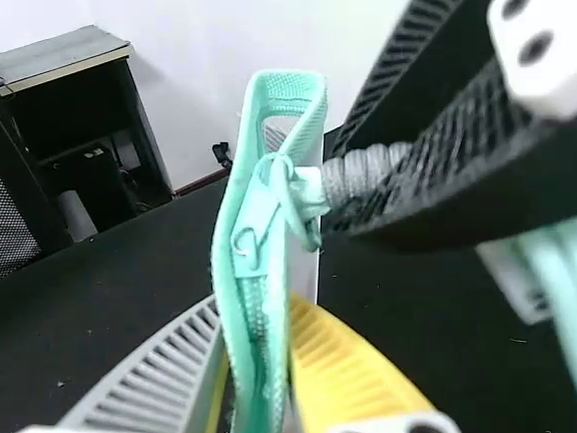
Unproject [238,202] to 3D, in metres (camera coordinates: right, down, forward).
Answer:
(-0.011, -0.003, 0.104)

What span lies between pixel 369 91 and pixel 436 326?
0.246 meters

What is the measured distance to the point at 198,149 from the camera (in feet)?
7.318

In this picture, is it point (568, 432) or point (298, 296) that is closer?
point (298, 296)

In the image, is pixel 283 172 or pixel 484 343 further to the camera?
pixel 484 343

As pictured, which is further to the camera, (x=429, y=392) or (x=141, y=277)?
(x=141, y=277)

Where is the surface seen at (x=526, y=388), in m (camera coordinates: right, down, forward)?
(0.142, 0.103, 0.278)

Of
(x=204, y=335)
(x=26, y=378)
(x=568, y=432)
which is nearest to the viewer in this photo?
(x=204, y=335)

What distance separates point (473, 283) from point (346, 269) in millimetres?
95

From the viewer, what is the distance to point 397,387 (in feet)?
0.267

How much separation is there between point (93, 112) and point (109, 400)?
6.445 ft

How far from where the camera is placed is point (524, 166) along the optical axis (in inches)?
2.61

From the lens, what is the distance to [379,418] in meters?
0.074

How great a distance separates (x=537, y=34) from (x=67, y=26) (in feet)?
7.024

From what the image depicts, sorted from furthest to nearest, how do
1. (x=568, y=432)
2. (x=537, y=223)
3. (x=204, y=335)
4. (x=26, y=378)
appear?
(x=26, y=378) > (x=568, y=432) > (x=204, y=335) > (x=537, y=223)

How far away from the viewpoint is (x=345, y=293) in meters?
0.356

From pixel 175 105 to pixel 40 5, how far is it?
639 mm

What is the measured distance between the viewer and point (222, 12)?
1.677 meters

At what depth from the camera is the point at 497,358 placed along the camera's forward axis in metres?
0.295

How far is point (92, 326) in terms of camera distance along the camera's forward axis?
1.212 feet

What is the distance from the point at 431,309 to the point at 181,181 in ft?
6.956

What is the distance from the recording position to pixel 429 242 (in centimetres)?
8.6

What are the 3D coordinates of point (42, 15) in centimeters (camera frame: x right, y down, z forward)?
(-97.3, -79.4, 178.0)
